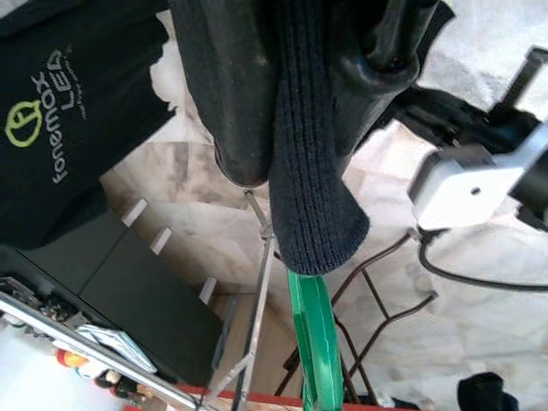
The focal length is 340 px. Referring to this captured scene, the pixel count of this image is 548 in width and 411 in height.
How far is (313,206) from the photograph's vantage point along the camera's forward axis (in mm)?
67

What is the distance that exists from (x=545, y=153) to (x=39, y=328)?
2.486 feet

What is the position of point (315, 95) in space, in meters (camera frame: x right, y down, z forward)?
(0.008, -0.020, 0.060)

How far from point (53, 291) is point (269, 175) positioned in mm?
1248

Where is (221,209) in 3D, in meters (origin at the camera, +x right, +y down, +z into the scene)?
(-0.211, -0.006, 1.405)

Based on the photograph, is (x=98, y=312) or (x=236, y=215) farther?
(x=236, y=215)

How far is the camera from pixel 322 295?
90mm

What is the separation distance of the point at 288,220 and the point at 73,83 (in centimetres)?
70.8

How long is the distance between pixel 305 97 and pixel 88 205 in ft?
2.689

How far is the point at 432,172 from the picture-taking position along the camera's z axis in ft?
0.645

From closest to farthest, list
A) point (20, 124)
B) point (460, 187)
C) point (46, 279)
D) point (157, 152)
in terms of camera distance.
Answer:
point (460, 187) < point (20, 124) < point (46, 279) < point (157, 152)

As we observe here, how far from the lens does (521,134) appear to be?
0.218 meters

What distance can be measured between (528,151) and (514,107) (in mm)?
55

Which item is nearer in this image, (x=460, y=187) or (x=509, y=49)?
(x=460, y=187)

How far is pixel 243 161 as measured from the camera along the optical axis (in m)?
0.078

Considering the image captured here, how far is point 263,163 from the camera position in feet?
0.252

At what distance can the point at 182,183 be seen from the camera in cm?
136.0

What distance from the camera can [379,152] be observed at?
3.483ft

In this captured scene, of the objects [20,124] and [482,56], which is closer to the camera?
[20,124]

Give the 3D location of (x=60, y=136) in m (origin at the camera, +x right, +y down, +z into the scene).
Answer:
(-0.397, -0.139, 0.633)

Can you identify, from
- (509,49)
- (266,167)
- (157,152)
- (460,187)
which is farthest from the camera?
(157,152)

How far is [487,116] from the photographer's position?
248 mm

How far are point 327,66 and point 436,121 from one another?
0.248m
